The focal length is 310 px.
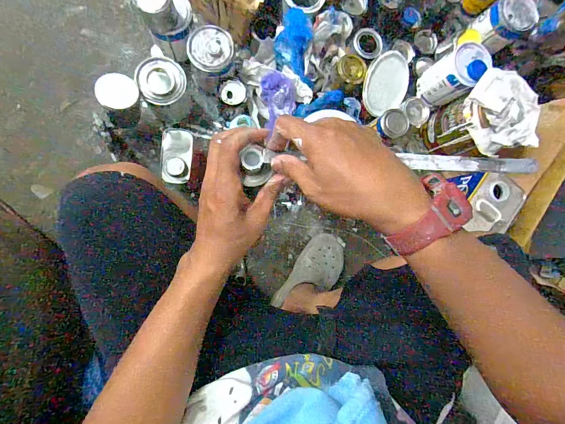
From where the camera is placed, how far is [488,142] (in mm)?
707

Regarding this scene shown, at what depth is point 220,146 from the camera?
13.06 inches

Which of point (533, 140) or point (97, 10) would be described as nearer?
point (533, 140)

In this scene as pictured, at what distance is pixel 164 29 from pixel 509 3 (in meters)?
0.800

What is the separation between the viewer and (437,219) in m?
0.250

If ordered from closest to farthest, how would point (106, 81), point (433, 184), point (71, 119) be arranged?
point (433, 184) → point (106, 81) → point (71, 119)

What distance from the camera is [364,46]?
75.8 cm

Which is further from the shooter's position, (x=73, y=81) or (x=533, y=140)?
(x=73, y=81)

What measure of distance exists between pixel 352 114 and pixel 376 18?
263mm

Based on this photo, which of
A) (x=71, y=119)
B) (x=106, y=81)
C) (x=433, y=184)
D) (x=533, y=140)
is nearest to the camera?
(x=433, y=184)

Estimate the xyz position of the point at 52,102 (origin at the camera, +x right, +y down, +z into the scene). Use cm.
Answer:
(-55.5, -26.4, 76.0)

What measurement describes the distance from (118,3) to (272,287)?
82.0 cm

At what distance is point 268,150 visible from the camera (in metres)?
0.341

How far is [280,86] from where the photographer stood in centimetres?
77.9

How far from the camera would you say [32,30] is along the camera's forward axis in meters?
0.753

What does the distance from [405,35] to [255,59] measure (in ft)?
1.356

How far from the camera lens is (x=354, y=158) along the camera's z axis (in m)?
0.266

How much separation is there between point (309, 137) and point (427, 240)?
0.131 metres

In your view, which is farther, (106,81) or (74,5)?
(74,5)

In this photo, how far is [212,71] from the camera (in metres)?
0.699

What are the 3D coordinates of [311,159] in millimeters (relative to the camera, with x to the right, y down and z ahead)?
(26, -46, 278)

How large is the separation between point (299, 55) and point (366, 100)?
0.645ft

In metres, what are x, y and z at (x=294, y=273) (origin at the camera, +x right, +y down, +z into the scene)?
(0.030, 0.157, 0.804)
